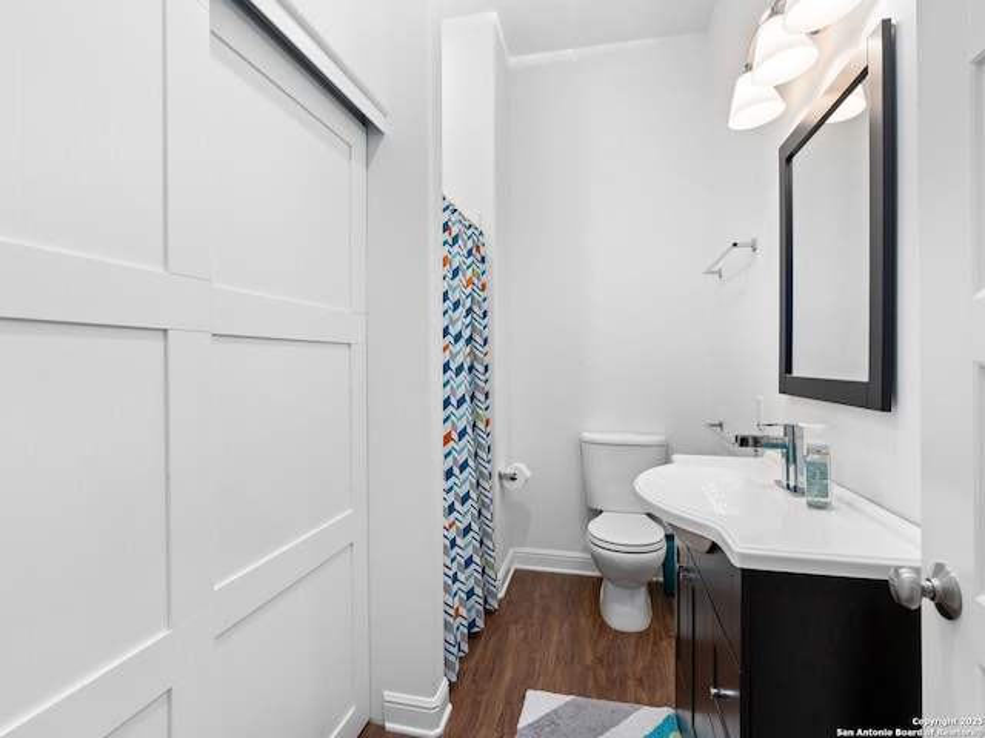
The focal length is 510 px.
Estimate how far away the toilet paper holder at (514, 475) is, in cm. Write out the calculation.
Edge pixels: (500, 483), (529, 468)
Actual size: about 15.8 cm
Apparent size = sqrt((529 - 500)^2 + (483 - 468)^2) = 33 px
Depth = focal length * actual size / apparent size = 510 * 15.8 / 33 = 244.2 cm
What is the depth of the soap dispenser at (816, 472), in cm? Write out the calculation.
Edge pixels: (817, 442), (818, 509)
Actual size: about 15.8 cm
Apparent size = sqrt((818 - 817)^2 + (509 - 442)^2) = 67 px
Depth = focal length * actual size / apparent size = 510 * 15.8 / 67 = 120.3 cm
